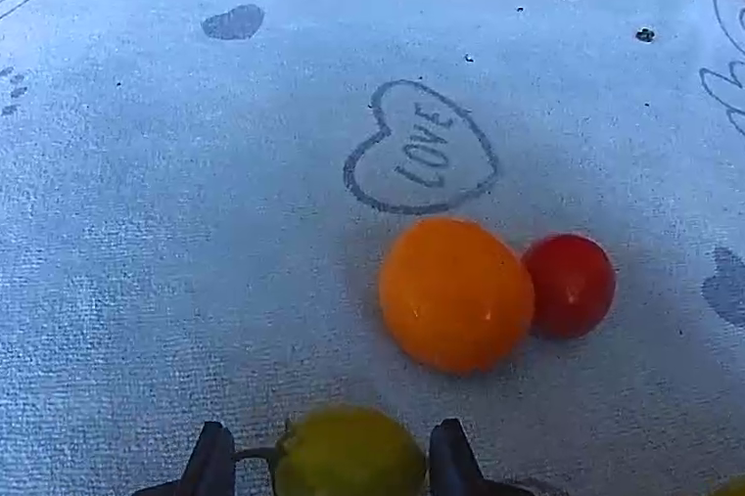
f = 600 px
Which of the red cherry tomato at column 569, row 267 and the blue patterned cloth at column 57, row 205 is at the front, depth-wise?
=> The red cherry tomato
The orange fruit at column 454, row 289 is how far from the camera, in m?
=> 0.139 m
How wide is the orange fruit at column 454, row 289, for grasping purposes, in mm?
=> 39 mm
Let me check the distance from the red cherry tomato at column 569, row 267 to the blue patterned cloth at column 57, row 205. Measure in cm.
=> 15.8 cm
